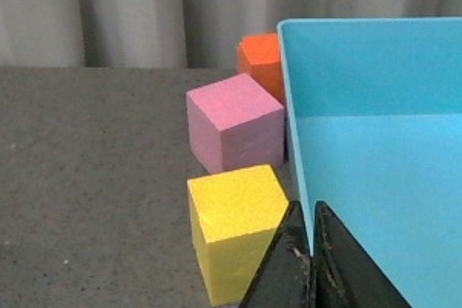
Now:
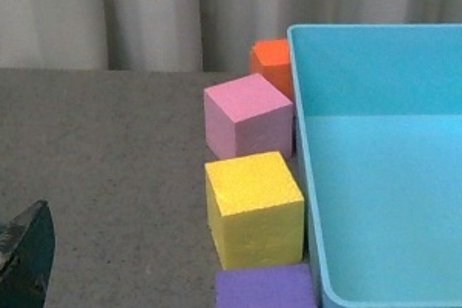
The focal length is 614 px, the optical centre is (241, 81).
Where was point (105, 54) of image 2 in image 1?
[81, 49]
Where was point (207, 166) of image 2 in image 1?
[190, 183]
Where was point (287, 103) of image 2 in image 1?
[278, 107]
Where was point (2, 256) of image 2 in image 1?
on the gripper
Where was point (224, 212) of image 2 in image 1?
[209, 238]
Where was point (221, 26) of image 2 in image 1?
[206, 19]
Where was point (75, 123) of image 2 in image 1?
[48, 128]
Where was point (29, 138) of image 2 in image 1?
out of view
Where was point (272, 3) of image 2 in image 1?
out of view
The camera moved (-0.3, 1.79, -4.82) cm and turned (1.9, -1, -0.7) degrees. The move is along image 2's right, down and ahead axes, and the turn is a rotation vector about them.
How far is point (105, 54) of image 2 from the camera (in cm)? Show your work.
In image 1: (81, 49)
Lens distortion: small
With the camera's turn undone = (81, 49) rotated by (-1.9, 1, 0.7) degrees = (93, 68)
Parallax in y = 68 − 54 = 14 px
Pixels from centre = 68 − 81 = -13 px
Depth = (focal length × move down − pixels from centre × move ahead) ÷ parallax = (614 × 1.79 − (-13) × (-4.82)) ÷ 14 = (1099.06 − 62.66) ÷ 14 = 1036.4 ÷ 14 = 74.0 cm
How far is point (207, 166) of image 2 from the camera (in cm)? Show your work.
In image 1: (190, 183)
Lens distortion: small
With the camera's turn undone = (190, 183) rotated by (-1.9, 1, 0.7) degrees = (199, 203)
Parallax in y = 203 − 166 = 37 px
Pixels from centre = 203 − 81 = 122 px
Depth = (focal length × move down − pixels from centre × move ahead) ÷ parallax = (614 × 1.79 − 122 × (-4.82)) ÷ 37 = (1099.06 − (-588.04)) ÷ 37 = 1687.1 ÷ 37 = 45.6 cm
